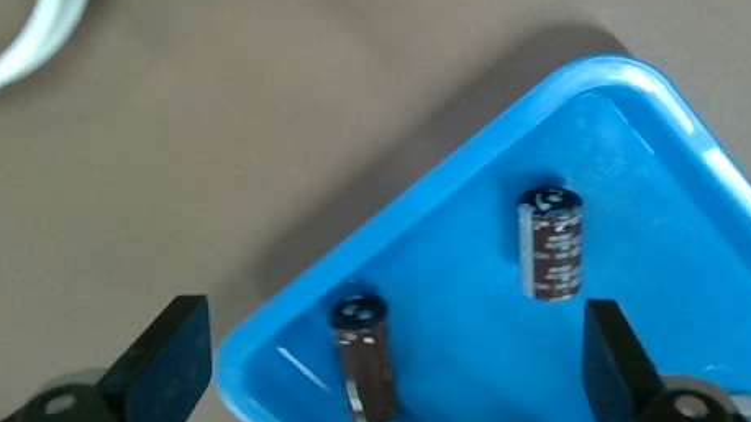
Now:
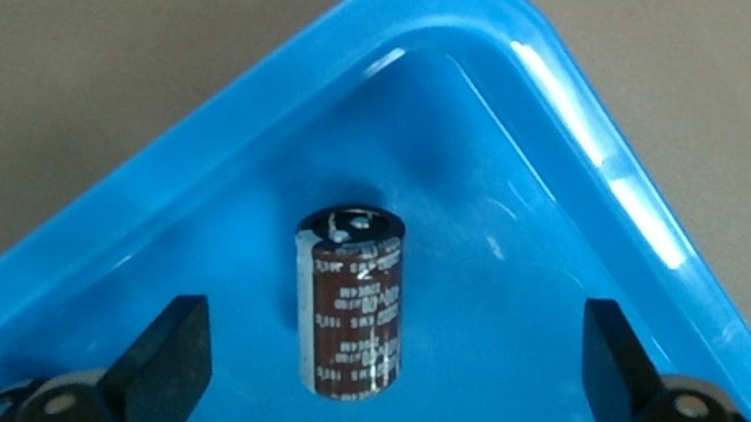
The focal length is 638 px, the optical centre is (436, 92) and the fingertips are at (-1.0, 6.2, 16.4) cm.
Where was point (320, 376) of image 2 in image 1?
[537, 288]
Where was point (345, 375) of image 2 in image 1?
[552, 286]
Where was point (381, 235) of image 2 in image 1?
[569, 205]
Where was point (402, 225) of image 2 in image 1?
[580, 198]
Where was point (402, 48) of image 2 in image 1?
[579, 99]
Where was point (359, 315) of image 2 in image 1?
[559, 252]
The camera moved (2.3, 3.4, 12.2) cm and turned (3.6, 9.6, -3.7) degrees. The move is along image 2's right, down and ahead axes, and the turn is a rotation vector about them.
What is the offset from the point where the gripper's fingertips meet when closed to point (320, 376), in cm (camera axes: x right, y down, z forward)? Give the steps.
In image 1: (537, 288)
Lens distortion: small
Without the rotation = (537, 288) rotated by (-3.6, -9.6, 3.7) degrees = (416, 333)
Disparity in x = 416 - 320 = 96 px
Pixels from centre = 416 - 436 = -20 px
Depth = (focal length · move right - pixels from centre · move ahead) / disparity = (638 · 2.3 - (-20) · 12.2) / 96 = (1467.4 - (-244)) / 96 = 1711.4 / 96 = 17.8 cm
Right of the camera = (x - centre x) · depth / focal length = (320 - 436) · 17.8 / 638 = -3.2 cm
Down from the camera = (y - centre y) · depth / focal length = (376 - 92) · 17.8 / 638 = 7.9 cm
Offset = (right, down, depth) - fingertips = (-3.2, 7.9, 17.8) - (-1.0, 6.2, 16.4) = (-2.2, 1.7, 1.4) cm
Between the fingers? no
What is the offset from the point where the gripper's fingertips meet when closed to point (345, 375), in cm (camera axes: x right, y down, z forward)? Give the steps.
In image 1: (552, 286)
Lens distortion: small
Without the rotation = (552, 286) rotated by (-3.6, -9.6, 3.7) degrees = (431, 331)
Disparity in x = 431 - 345 = 86 px
Pixels from centre = 431 - 436 = -5 px
Depth = (focal length · move right - pixels from centre · move ahead) / disparity = (638 · 2.3 - (-5) · 12.2) / 86 = (1467.4 - (-61)) / 86 = 1528.4 / 86 = 17.8 cm
Right of the camera = (x - centre x) · depth / focal length = (345 - 436) · 17.8 / 638 = -2.5 cm
Down from the camera = (y - centre y) · depth / focal length = (375 - 92) · 17.8 / 638 = 7.9 cm
Offset = (right, down, depth) - fingertips = (-2.5, 7.9, 17.8) - (-1.0, 6.2, 16.4) = (-1.5, 1.7, 1.4) cm
Between the fingers? maybe
